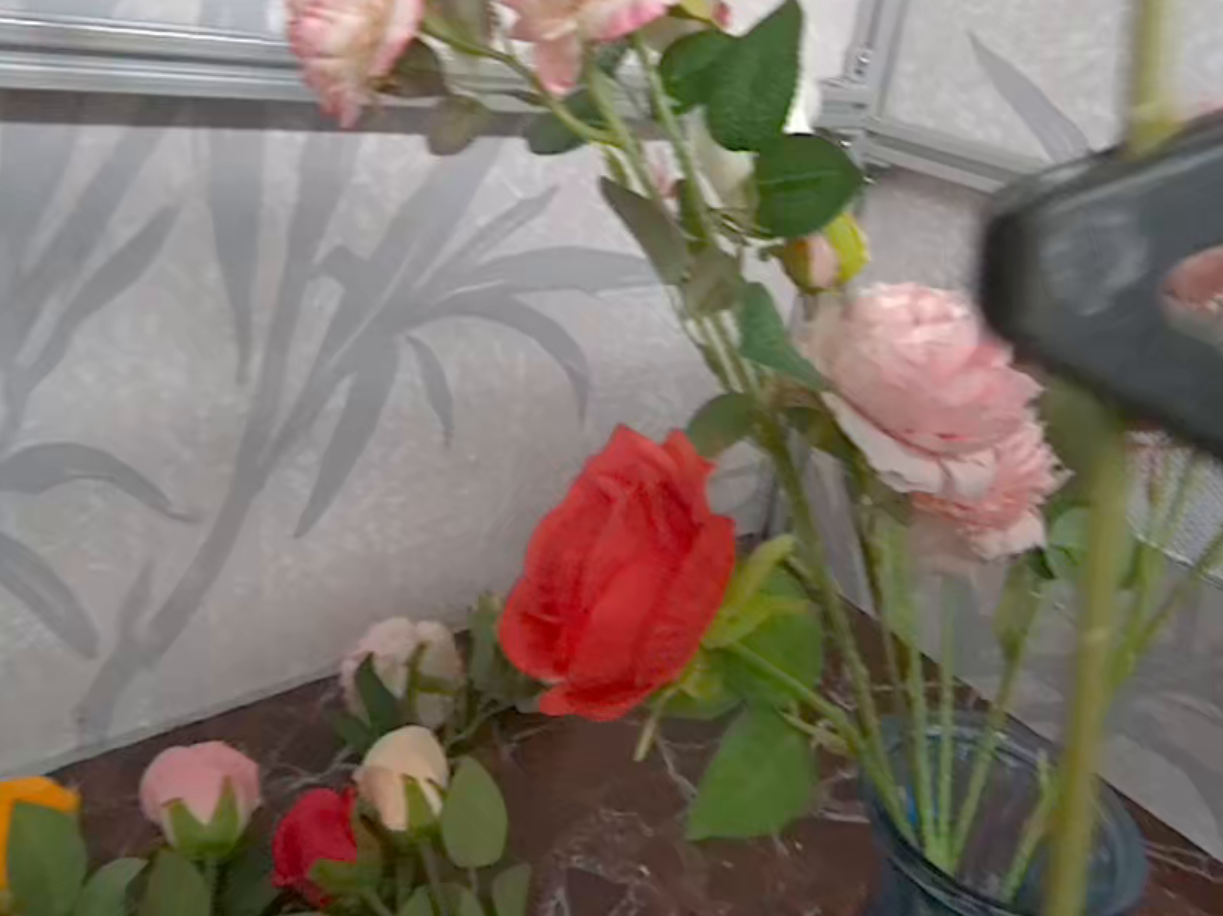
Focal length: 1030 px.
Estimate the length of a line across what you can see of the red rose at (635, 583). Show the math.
Physical span ≈ 5.8 cm
Opposite edges: (534, 534), (709, 619)
Apparent span = √((709 - 534)² + (619 - 534)²) = 195 px
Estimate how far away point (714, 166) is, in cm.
34.0
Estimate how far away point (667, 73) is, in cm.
33.9
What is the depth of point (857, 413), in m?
0.29
